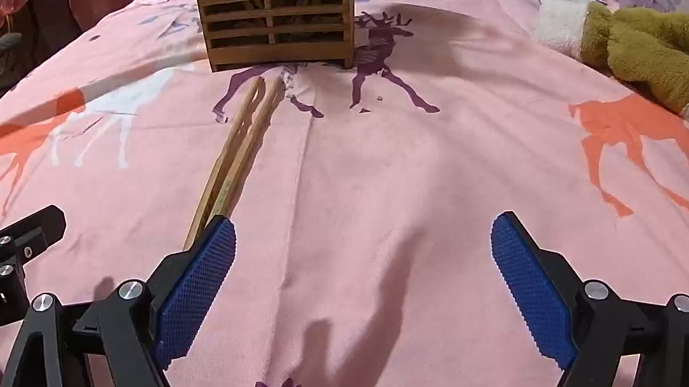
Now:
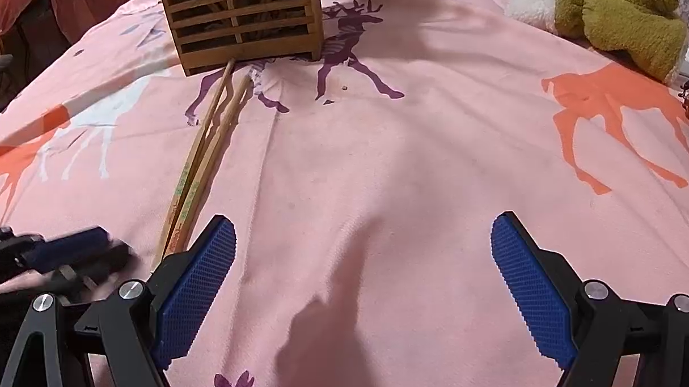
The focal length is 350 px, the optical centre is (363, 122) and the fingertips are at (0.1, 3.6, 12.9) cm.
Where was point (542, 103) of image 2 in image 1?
[569, 128]
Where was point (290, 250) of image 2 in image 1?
[329, 256]
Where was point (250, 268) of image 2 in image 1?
[290, 273]
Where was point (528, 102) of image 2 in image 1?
[556, 126]
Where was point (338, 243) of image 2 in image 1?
[386, 251]
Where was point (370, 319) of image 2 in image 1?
[412, 326]
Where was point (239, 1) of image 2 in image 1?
[275, 1]
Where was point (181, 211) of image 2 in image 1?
[212, 209]
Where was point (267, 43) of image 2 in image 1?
[301, 47]
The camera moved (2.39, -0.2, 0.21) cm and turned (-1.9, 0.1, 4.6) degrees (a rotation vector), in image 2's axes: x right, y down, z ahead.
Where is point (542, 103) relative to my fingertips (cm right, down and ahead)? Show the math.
In image 1: (569, 128)
Lens distortion: too large to triangulate
Estimated depth ≈ 22.0 cm
Right of the camera ≈ 12.4 cm
Down from the camera ≈ -1.3 cm
Offset = (right, down, depth) - fingertips = (12.4, -1.3, 22.0) - (0.1, 3.6, 12.9) = (12.3, -4.9, 9.1) cm
Between the fingers? no
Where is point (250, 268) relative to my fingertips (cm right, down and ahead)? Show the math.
In image 1: (290, 273)
Lens distortion: too large to triangulate
Estimated depth ≈ 14.9 cm
Right of the camera ≈ -5.4 cm
Down from the camera ≈ 6.9 cm
Offset = (right, down, depth) - fingertips = (-5.4, 6.9, 14.9) - (0.1, 3.6, 12.9) = (-5.5, 3.3, 2.0) cm
Between the fingers? no
